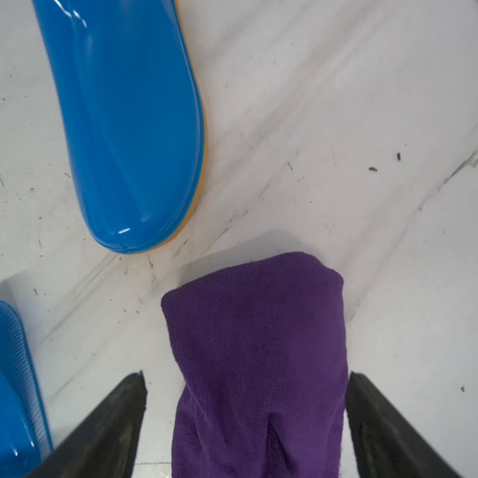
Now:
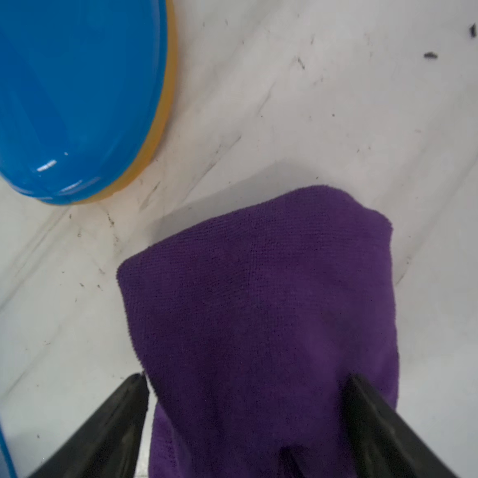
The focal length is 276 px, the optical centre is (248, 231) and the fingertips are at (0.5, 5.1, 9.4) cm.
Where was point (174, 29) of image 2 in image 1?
[206, 138]
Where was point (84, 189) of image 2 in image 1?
[146, 245]
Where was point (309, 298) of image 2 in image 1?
[292, 325]
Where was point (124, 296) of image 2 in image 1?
[167, 318]
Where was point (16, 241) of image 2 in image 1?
[76, 275]
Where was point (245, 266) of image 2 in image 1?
[250, 302]
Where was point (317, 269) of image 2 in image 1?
[297, 306]
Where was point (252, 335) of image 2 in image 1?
[254, 348]
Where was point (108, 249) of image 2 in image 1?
[147, 285]
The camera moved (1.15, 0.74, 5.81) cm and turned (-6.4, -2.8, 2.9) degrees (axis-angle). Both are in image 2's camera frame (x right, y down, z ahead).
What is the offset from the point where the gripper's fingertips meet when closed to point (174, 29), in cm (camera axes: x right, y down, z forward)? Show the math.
Match in image 1: (206, 138)
Lens distortion: small
Without the rotation = (206, 138) rotated by (6.4, 2.8, -2.9) degrees = (213, 105)
Disparity in y = 105 - 29 = 76 px
Pixels from centre = 105 - 231 = -126 px
Depth = (focal length · move down - pixels from centre · move ahead) / disparity = (276 · 0.74 - (-126) · 5.81) / 76 = (204.24 - (-732.06)) / 76 = 936.3 / 76 = 12.3 cm
Right of the camera ≈ -3.3 cm
Down from the camera ≈ -8.4 cm
From the fingertips = (right, down, depth) - fingertips = (-3.3, -8.4, 12.3) - (0.5, 5.1, 9.4) = (-3.8, -13.5, 2.9) cm
Would the fingertips close on that exact spot? no
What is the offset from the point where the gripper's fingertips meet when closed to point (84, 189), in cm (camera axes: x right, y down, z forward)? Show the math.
Match in image 1: (146, 245)
Lens distortion: small
Without the rotation = (146, 245) rotated by (6.4, 2.8, -2.9) degrees = (161, 219)
Disparity in x = 161 - 84 = 77 px
Pixels from centre = 161 - 248 = -87 px
Depth = (focal length · move right - pixels from centre · move ahead) / disparity = (276 · 1.15 - (-87) · 5.81) / 77 = (317.4 - (-505.47)) / 77 = 822.87 / 77 = 10.7 cm
Right of the camera = (x - centre x) · depth / focal length = (84 - 248) · 10.7 / 276 = -6.4 cm
Down from the camera = (y - centre y) · depth / focal length = (189 - 231) · 10.7 / 276 = -1.6 cm
From the fingertips = (right, down, depth) - fingertips = (-6.4, -1.6, 10.7) - (0.5, 5.1, 9.4) = (-6.9, -6.7, 1.3) cm
Would the fingertips close on that exact spot? no
